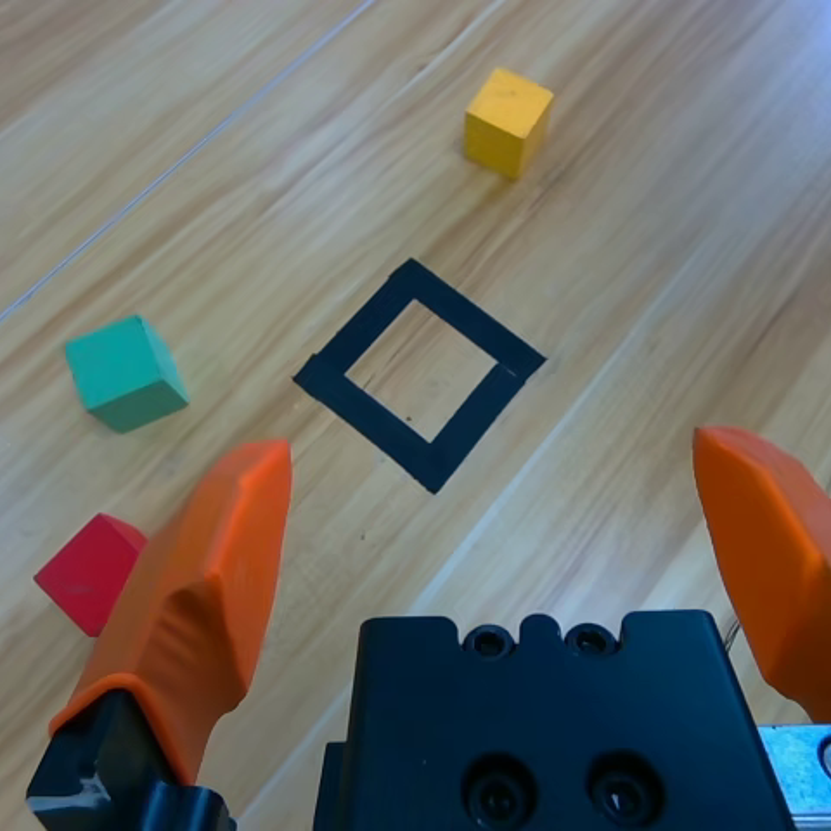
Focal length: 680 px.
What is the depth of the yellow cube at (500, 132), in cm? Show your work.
Physical size ≈ 5.6 cm
Opposite edges: (483, 167), (527, 79)
Apparent size = √((527 − 483)² + (167 − 79)²) = 98 px
Distance = focal length × physical size / apparent size = 680 × 5.6 / 98 = 38.9 cm
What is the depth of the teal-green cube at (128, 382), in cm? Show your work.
Physical size ≈ 5.4 cm
Opposite edges: (105, 325), (145, 423)
Apparent size = √((145 − 105)² + (423 − 325)²) = 106 px
Distance = focal length × physical size / apparent size = 680 × 5.4 / 106 = 34.6 cm
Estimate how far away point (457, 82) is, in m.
0.451
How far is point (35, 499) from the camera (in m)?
0.354
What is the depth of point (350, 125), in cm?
43.7
